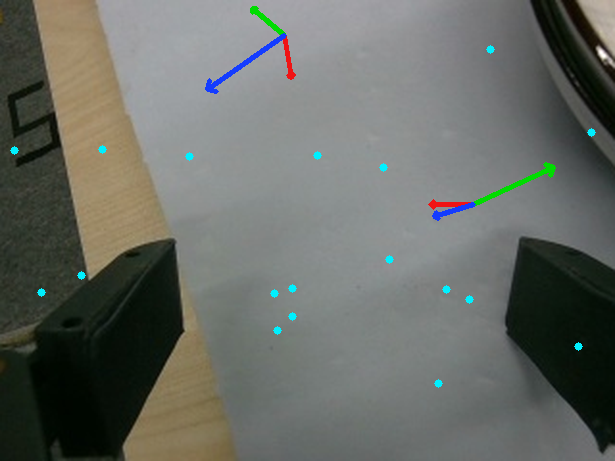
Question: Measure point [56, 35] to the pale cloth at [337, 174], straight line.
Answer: 145 millimeters

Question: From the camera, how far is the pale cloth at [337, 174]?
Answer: 116 millimeters

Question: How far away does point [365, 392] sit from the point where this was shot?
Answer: 101 millimeters

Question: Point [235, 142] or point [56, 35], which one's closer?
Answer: point [235, 142]

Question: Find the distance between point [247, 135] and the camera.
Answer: 124 millimeters

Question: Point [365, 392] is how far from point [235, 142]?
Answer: 78 millimeters

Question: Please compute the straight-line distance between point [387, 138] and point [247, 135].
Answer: 41 millimeters

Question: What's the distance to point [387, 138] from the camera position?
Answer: 115 millimeters

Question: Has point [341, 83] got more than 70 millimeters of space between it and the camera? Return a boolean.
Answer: true

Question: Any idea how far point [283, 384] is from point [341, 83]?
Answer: 86 millimeters

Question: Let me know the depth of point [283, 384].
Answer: 106 millimeters

